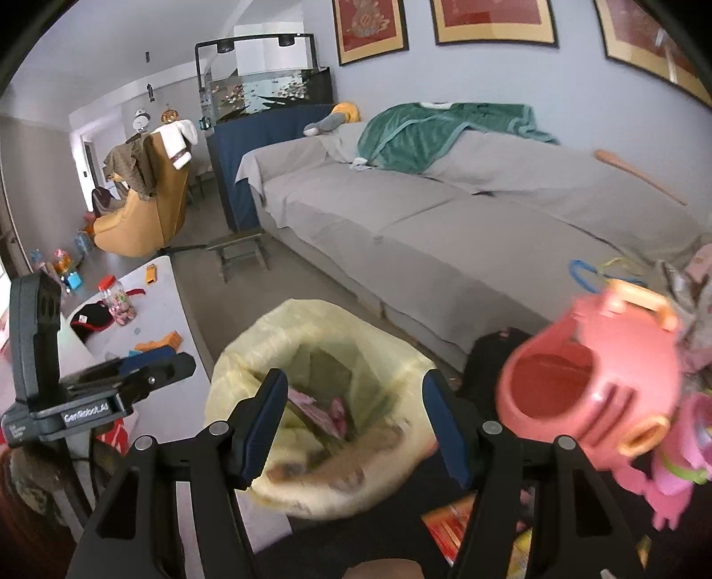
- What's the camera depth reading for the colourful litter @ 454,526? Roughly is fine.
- About 16 centimeters from the camera.
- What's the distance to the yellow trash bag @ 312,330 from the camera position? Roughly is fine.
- The yellow trash bag @ 312,330 sits about 35 centimeters away.
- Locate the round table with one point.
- I'd need a view that shows the round table, and this one doesn't.
